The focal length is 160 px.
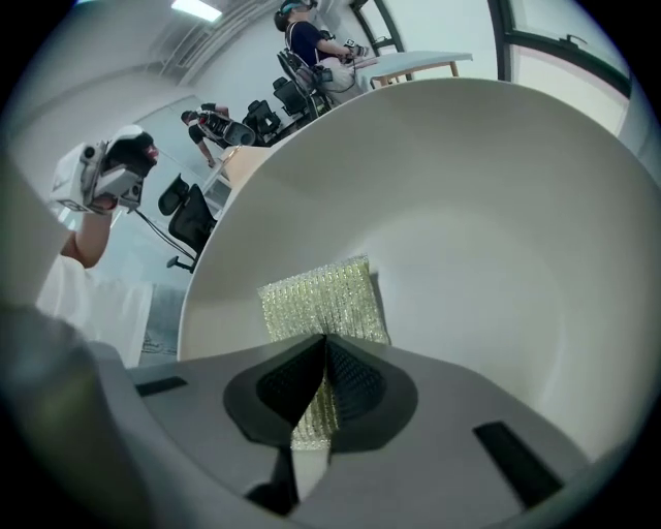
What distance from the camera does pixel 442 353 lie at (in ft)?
0.33

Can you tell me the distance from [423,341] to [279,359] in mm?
112

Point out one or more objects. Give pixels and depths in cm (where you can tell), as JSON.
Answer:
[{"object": "scrubber", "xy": [319, 300], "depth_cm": 12.2}, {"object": "pan", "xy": [496, 207]}]

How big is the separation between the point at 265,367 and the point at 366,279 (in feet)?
0.30

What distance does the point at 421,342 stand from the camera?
109 millimetres

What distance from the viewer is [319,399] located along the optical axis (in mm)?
103

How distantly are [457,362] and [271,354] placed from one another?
14.5 cm

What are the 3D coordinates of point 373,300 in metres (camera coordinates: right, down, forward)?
(0.036, 0.033, 0.122)

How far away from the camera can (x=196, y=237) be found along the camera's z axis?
1.03m

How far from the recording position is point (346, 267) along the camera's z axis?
0.408ft

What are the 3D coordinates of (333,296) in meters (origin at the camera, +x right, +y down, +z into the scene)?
(0.003, 0.029, 0.122)

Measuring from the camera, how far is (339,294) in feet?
0.40

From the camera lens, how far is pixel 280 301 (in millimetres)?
123

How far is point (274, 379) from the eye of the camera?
0.06 meters
